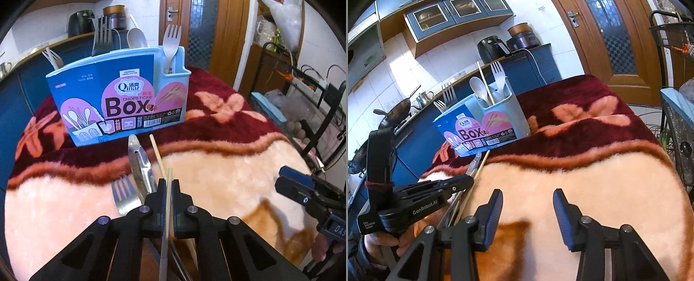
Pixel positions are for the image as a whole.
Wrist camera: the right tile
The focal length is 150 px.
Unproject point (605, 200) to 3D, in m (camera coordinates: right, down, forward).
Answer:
(0.077, 0.053, 0.108)

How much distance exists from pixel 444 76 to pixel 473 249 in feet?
4.81

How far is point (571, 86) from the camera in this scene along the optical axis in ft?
1.27

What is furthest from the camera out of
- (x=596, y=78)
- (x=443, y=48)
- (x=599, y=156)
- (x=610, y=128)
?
(x=443, y=48)

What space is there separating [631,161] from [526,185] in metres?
0.13

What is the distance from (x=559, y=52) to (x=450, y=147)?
1.43 m

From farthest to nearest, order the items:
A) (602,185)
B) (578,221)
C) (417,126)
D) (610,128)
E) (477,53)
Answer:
1. (477,53)
2. (417,126)
3. (610,128)
4. (602,185)
5. (578,221)

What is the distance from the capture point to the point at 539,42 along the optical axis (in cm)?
128.7

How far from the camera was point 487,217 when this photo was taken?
0.08 m

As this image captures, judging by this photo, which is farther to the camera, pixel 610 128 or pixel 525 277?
pixel 610 128

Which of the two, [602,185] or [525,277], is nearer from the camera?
[525,277]

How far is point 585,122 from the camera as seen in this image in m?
0.21

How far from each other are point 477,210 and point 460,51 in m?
1.59

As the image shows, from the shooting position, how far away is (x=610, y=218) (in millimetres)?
92

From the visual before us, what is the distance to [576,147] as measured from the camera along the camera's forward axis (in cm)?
18.2

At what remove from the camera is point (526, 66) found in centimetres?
114.7

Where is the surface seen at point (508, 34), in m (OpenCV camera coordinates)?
(-0.176, -1.358, 1.462)

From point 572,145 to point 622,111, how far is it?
0.14 metres

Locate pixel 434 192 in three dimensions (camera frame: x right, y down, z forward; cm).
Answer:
(-9.7, 5.5, 13.2)

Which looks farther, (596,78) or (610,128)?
(596,78)

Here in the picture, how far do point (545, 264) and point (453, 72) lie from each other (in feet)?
4.98

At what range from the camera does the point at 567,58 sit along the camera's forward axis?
1286mm

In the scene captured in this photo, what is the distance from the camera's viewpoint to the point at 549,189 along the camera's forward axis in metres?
0.15
